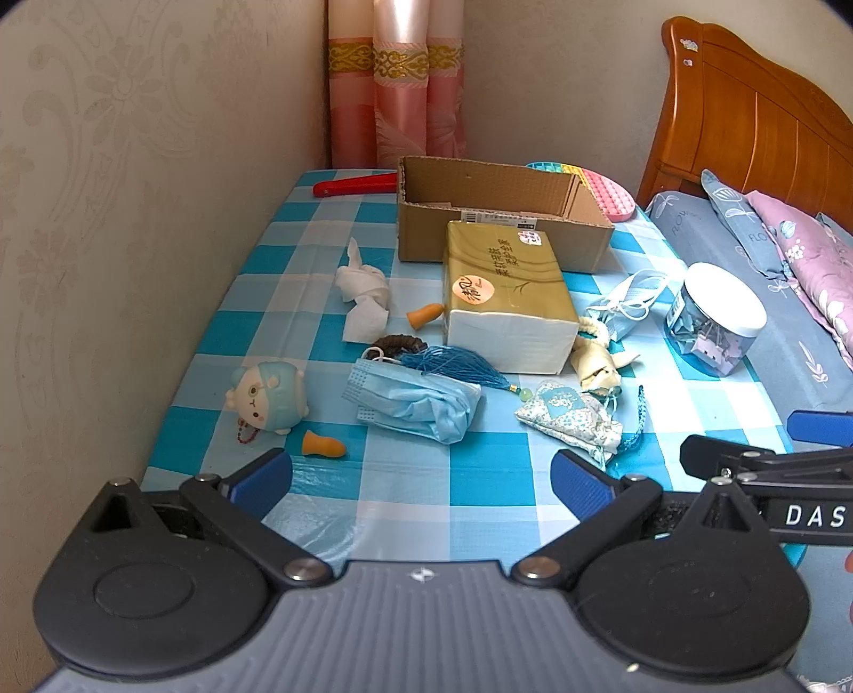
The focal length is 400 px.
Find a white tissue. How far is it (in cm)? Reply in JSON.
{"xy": [362, 284], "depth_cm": 32.7}
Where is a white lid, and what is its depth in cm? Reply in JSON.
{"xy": [715, 289], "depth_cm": 30.0}
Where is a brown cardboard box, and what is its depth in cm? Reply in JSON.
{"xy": [436, 191], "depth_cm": 46.8}
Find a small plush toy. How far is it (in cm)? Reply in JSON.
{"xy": [267, 393], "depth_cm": 23.2}
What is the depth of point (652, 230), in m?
0.524
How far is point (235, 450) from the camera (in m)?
0.247
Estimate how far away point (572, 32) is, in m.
0.821
